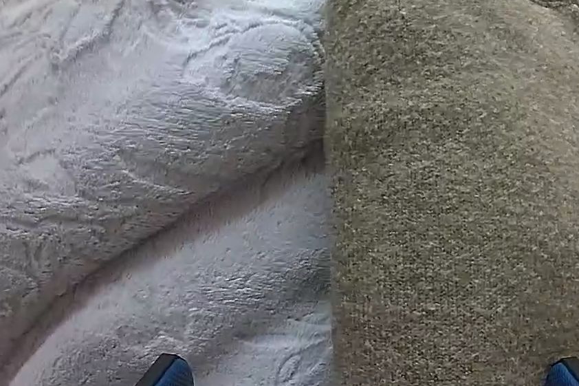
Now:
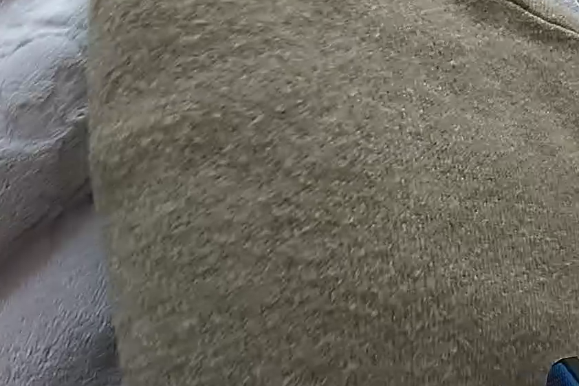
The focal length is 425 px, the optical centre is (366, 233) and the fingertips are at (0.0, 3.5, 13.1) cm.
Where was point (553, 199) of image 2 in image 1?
out of view
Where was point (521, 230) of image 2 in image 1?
out of view
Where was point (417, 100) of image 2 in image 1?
[571, 118]
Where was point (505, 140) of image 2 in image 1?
out of view
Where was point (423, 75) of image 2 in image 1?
[573, 100]
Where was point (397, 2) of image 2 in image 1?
[554, 43]
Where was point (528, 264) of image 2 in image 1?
out of view
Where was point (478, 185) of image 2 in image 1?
out of view
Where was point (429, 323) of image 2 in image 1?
[574, 274]
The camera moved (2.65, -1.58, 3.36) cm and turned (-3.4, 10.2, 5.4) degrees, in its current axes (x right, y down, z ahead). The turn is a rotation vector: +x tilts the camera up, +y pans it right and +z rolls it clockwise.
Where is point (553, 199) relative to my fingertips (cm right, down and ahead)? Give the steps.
In image 1: out of view, so can't triangulate
Depth: about 13.0 cm
Right of the camera: about 6.1 cm
Down from the camera: about -1.1 cm
From the fingertips = (right, down, depth) - fingertips = (6.1, -1.1, 13.0) - (0.0, 3.5, 13.1) = (6.1, -4.6, -0.1) cm
Between the fingers? no
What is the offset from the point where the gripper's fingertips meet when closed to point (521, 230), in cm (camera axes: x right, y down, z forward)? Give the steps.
In image 1: out of view, so can't triangulate
Depth: about 11.9 cm
Right of the camera: about 4.6 cm
Down from the camera: about -0.1 cm
From the fingertips = (right, down, depth) - fingertips = (4.6, -0.1, 11.9) - (0.0, 3.5, 13.1) = (4.6, -3.6, -1.2) cm
Between the fingers? no
